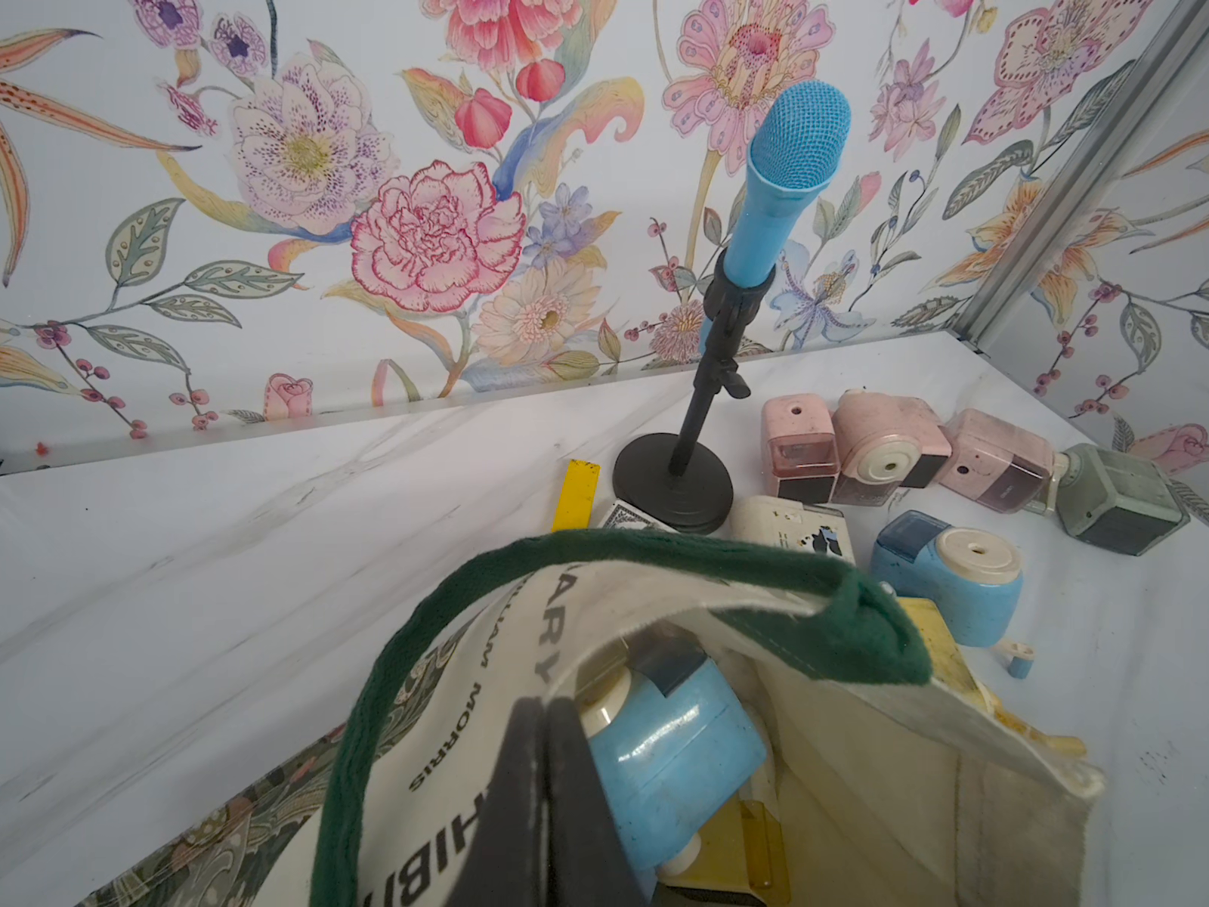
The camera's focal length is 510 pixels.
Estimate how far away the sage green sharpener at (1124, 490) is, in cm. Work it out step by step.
Real span ≈ 8.3 cm
Edges: (1109, 549), (1134, 456)
Span in the image = √((1134 − 1109)² + (549 − 456)²) = 96 px
Distance = focal length × real span ÷ span in the image = 510 × 8.3 ÷ 96 = 44.1 cm
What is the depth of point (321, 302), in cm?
45.8
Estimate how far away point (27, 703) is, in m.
0.32
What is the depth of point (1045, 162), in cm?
59.0
